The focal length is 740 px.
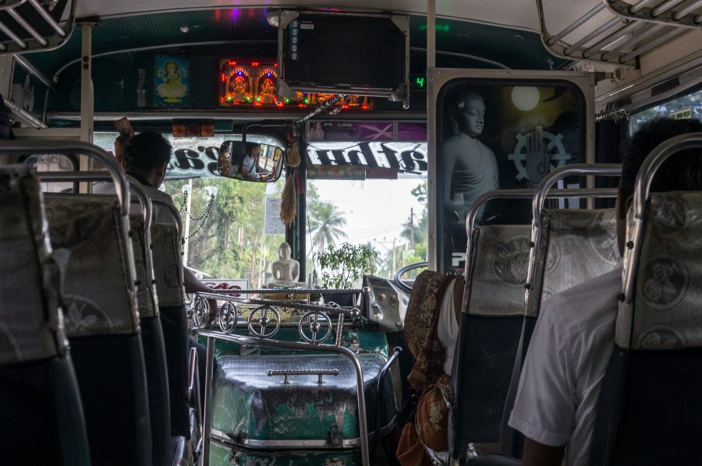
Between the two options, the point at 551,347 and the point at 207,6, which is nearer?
the point at 551,347

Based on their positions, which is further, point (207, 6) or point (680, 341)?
point (207, 6)

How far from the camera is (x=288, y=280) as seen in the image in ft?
20.5

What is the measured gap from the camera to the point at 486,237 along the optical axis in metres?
2.38

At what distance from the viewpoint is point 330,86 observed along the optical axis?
5.01 m

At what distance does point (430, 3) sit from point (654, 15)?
1399mm

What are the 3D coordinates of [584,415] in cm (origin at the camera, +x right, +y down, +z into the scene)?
(43, 33, 135)

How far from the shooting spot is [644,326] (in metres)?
1.22

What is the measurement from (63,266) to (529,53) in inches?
220

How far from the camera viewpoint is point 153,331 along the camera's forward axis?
7.06ft

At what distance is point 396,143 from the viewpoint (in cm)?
741

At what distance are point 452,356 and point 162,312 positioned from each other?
1146 mm

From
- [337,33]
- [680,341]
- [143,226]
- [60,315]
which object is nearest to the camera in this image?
[60,315]

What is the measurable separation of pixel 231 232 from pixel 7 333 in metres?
6.61

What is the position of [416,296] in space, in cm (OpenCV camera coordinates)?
(27, 26, 304)

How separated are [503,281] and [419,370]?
719 mm

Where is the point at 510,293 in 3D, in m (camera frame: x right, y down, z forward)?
(0.53, 0.20, 2.46)

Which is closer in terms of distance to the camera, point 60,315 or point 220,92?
point 60,315

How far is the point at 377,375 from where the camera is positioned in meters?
3.46

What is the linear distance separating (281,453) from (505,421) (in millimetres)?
1235

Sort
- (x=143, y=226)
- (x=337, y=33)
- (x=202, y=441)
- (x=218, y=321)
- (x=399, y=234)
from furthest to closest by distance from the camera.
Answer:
1. (x=399, y=234)
2. (x=337, y=33)
3. (x=218, y=321)
4. (x=202, y=441)
5. (x=143, y=226)

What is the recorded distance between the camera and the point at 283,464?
3045mm

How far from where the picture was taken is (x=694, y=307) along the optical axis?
1.23m
